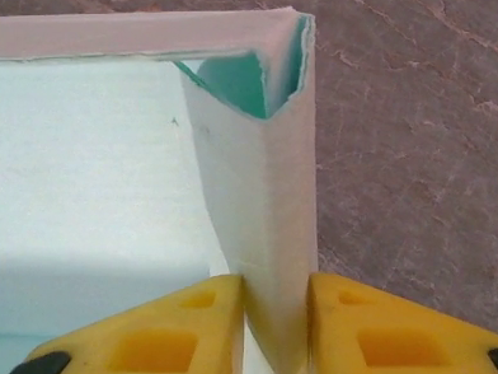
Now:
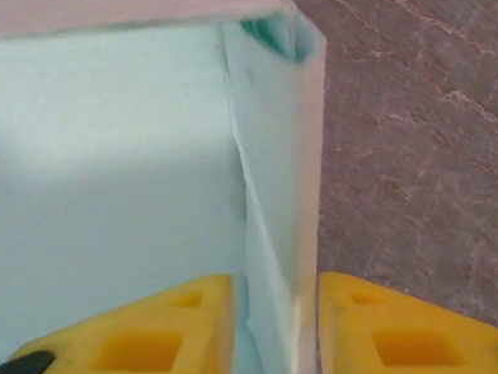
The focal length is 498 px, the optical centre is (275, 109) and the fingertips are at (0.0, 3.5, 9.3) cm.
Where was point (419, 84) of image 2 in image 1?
[453, 94]
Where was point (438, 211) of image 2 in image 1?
[466, 214]
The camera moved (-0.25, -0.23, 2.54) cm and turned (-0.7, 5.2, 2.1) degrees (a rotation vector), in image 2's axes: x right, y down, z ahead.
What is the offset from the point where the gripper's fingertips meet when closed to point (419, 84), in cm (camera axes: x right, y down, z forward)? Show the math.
Same point in image 1: (453, 94)
Lens distortion: small
Without the rotation = (453, 94) rotated by (0.7, -5.2, -2.1) degrees = (403, 83)
Parallax in x = 403 - 419 = -16 px
Pixels from centre = 403 - 275 = 128 px
Depth = (focal length * move right - pixels from centre * move ahead) / parallax = (498 * (-0.25) - 128 * 2.54) / (-16) = (-124.5 - 325.12) / (-16) = -449.62 / (-16) = 28.1 cm
Right of the camera = (x - centre x) * depth / focal length = (419 - 275) * 28.1 / 498 = 8.1 cm
Down from the camera = (y - centre y) * depth / focal length = (84 - 109) * 28.1 / 498 = -1.4 cm
Offset = (right, down, depth) - fingertips = (8.1, -1.4, 28.1) - (0.0, 3.5, 9.3) = (8.1, -4.9, 18.8) cm
Would the fingertips close on that exact spot? no
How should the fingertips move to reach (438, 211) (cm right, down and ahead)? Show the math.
Same point in image 1: (466, 214)
Lens distortion: small
Without the rotation = (466, 214) rotated by (0.7, -5.2, -2.1) degrees = (419, 199)
Parallax in x = 419 - 438 = -19 px
Pixels from centre = 419 - 275 = 144 px
Depth = (focal length * move right - pixels from centre * move ahead) / parallax = (498 * (-0.25) - 144 * 2.54) / (-19) = (-124.5 - 365.76) / (-19) = -490.26 / (-19) = 25.8 cm
Right of the camera = (x - centre x) * depth / focal length = (438 - 275) * 25.8 / 498 = 8.4 cm
Down from the camera = (y - centre y) * depth / focal length = (211 - 109) * 25.8 / 498 = 5.3 cm
Offset = (right, down, depth) - fingertips = (8.4, 5.3, 25.8) - (0.0, 3.5, 9.3) = (8.4, 1.8, 16.5) cm
Would the fingertips close on that exact spot? no
